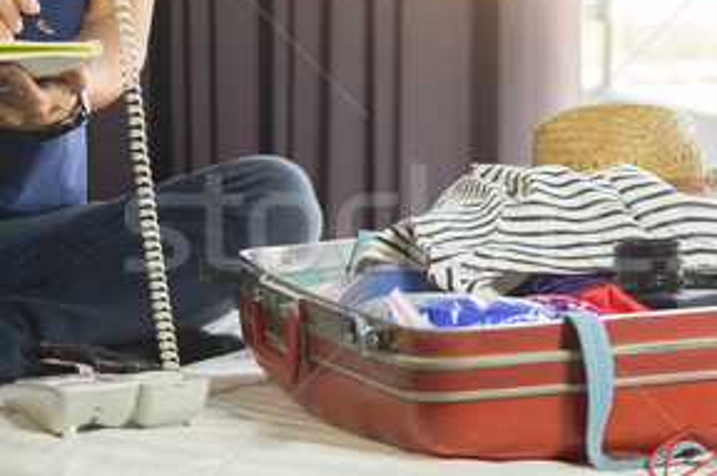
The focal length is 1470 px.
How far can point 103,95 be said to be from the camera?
1485 millimetres

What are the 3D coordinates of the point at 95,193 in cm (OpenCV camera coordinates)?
(-56, -10, 317)

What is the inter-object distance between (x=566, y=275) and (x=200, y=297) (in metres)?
0.44

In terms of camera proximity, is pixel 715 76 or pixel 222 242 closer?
pixel 222 242

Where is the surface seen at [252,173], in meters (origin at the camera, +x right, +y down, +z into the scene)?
(-0.11, -0.07, 1.55)

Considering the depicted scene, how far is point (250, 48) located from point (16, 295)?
1525mm

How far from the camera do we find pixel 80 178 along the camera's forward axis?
5.67 ft

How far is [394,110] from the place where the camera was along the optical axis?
2739mm

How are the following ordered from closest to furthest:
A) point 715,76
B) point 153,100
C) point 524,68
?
point 524,68 < point 153,100 < point 715,76

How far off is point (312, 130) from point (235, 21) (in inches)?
11.5

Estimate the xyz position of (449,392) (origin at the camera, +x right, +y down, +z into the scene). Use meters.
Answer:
(0.06, 0.10, 0.92)

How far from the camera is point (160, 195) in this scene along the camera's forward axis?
5.00 feet

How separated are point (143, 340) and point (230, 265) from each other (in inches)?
9.5

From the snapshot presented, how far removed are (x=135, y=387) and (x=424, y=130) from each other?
166 centimetres

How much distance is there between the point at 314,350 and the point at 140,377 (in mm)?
128

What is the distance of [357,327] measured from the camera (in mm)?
985

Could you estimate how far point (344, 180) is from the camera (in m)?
2.80

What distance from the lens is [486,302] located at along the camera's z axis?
1036 mm

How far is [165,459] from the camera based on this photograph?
3.19ft

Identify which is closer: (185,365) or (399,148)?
(185,365)

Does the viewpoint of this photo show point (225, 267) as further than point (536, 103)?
No

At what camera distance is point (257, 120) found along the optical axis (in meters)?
2.97

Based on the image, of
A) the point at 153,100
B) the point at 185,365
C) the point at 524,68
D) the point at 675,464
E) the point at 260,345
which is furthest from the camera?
the point at 153,100
